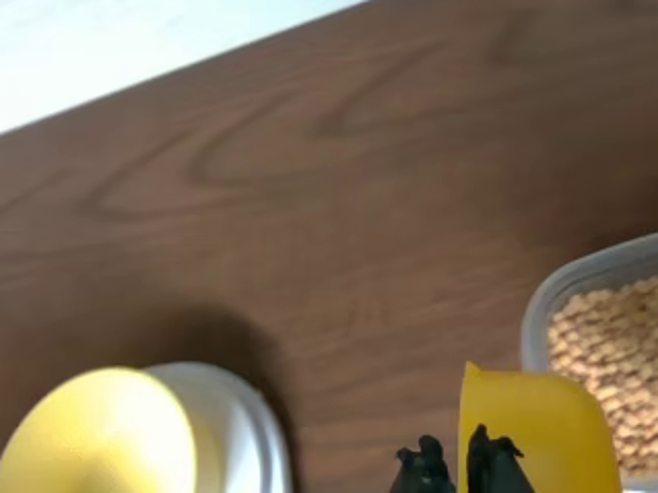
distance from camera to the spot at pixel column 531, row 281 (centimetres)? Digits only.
39

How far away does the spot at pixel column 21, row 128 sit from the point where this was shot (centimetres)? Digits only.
62

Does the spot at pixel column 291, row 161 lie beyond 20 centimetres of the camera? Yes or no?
Yes.

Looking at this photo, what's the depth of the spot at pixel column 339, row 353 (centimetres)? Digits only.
42

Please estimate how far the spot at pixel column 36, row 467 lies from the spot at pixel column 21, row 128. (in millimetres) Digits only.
336

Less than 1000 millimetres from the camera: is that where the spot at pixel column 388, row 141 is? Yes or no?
Yes.

